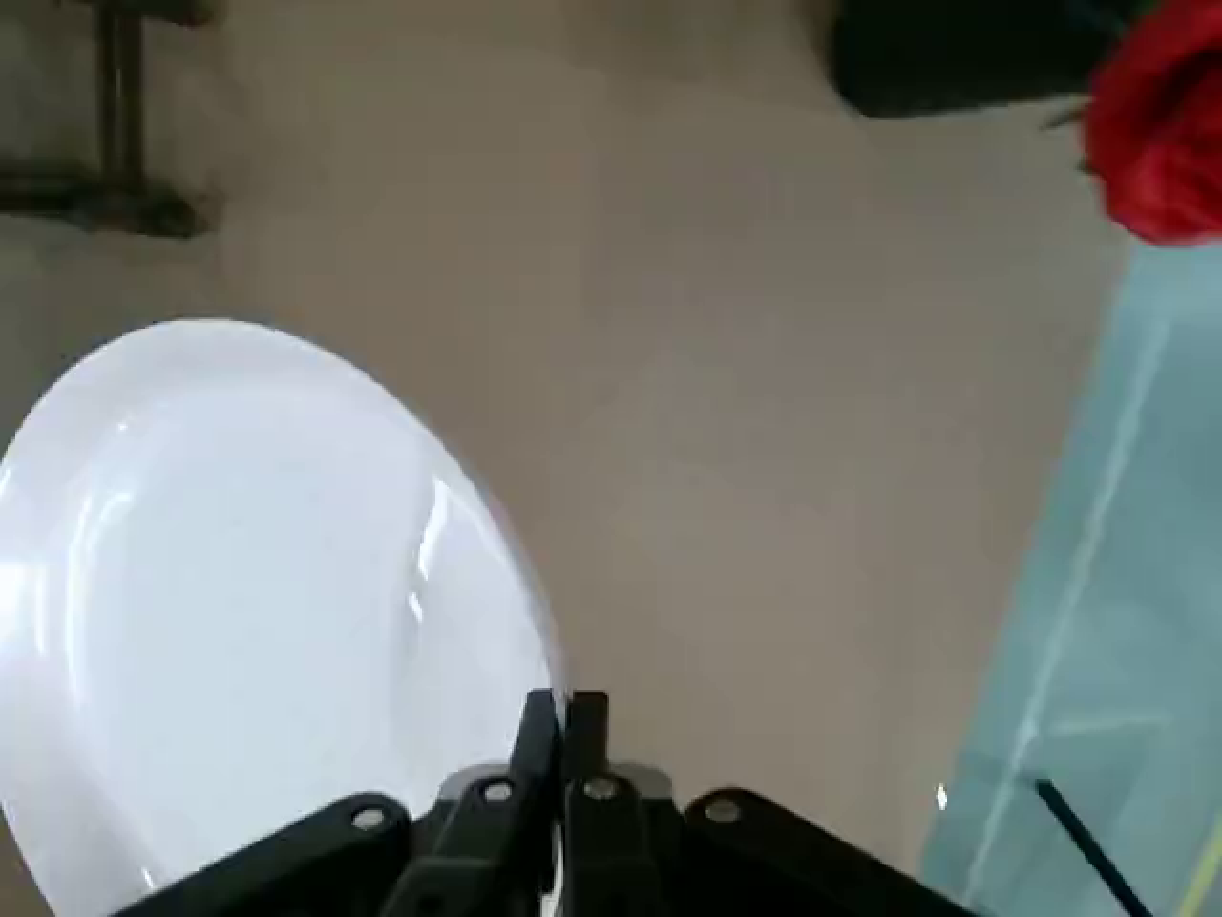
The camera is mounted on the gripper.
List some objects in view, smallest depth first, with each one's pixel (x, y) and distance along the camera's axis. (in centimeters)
1. red rose: [1154, 115], 24.1 cm
2. black chair base: [119, 195], 38.9 cm

